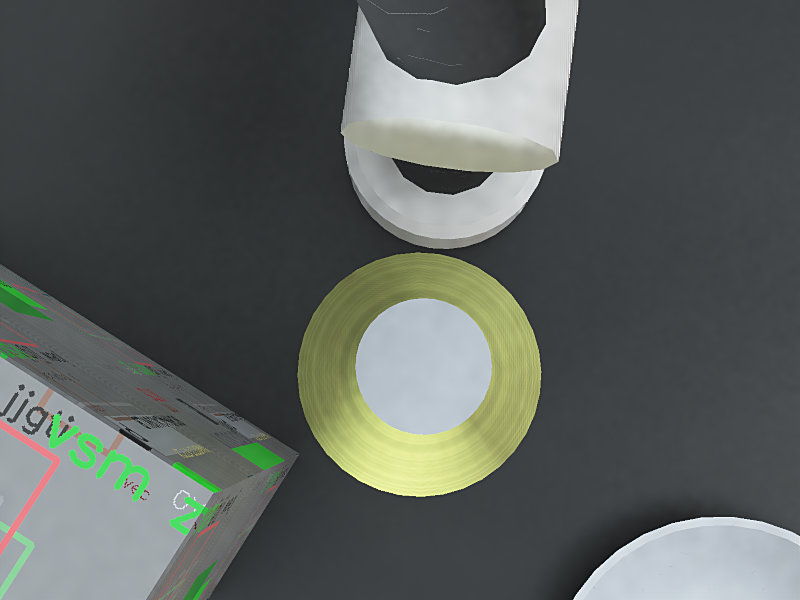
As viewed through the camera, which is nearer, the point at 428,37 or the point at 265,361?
the point at 428,37

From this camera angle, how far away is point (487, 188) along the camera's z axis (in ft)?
1.430

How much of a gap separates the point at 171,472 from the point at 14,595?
0.041m

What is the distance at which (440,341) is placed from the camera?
271 mm

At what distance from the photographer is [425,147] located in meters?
0.319

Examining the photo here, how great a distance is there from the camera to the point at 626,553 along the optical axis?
0.437 m

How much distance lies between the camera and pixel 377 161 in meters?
0.437

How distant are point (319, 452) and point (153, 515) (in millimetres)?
209

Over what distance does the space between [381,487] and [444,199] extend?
14.1 cm

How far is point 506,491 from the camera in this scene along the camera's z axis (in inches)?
18.16

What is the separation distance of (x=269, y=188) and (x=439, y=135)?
0.178 metres

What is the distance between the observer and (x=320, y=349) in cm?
31.8

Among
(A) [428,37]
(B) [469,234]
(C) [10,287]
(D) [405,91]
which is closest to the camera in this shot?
(A) [428,37]

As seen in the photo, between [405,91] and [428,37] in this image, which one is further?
[405,91]

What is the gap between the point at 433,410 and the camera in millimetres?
270

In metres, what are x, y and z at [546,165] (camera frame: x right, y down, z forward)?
(0.038, -0.035, 0.321)

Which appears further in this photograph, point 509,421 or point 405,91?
point 509,421

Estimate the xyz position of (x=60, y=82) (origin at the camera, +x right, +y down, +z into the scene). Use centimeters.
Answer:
(-13.1, -8.4, 47.5)

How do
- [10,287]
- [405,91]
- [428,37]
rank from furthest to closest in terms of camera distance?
[10,287] > [405,91] > [428,37]

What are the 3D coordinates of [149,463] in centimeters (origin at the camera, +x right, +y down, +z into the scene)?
(-5.2, 3.4, 25.6)

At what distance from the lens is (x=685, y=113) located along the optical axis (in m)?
0.474

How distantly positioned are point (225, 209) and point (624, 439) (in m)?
0.175
